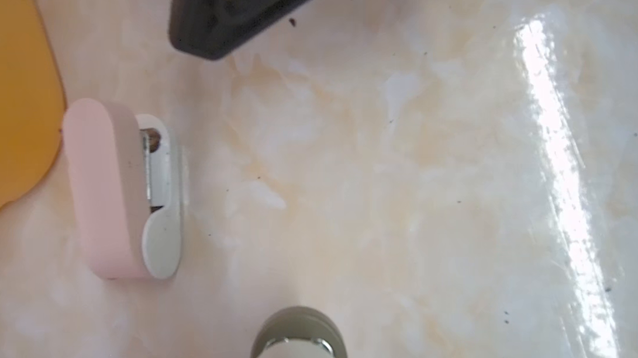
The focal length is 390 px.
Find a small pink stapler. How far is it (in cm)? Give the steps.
Position in the image: (121, 148)
Endpoints: (71, 188), (180, 188)
Span in pixels = 180 - 71 = 109 px
Actual span ≈ 4.1 cm
Depth = focal length * actual span / span in pixels = 390 * 4.1 / 109 = 14.7 cm
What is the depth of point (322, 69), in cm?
16.0
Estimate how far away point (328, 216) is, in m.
0.157
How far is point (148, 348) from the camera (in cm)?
17.4
